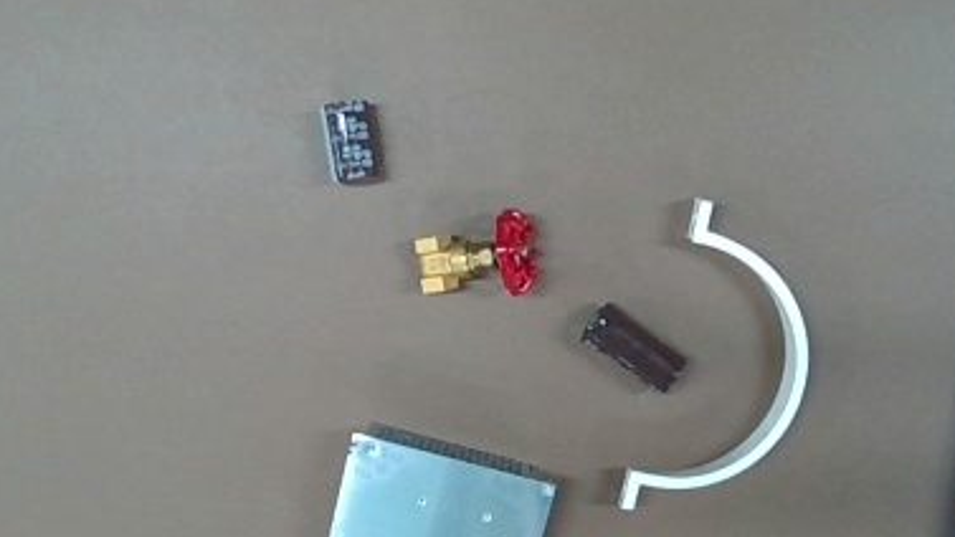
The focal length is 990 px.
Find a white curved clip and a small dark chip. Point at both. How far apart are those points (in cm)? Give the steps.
White curved clip: pixel (796, 340), depth ≈ 59.7 cm
Small dark chip: pixel (614, 333), depth ≈ 59.9 cm
Offset in the image plane ≈ 11.1 cm
Depth offset = 59.9 − 59.7 = 0.2 cm
Straight-line distance = √(offset in the image plane² + depth offset²) = √(11.1² + 0.2²) = 11.1 cm
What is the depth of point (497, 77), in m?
0.599
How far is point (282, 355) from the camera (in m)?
0.638
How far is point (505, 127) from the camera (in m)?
0.605
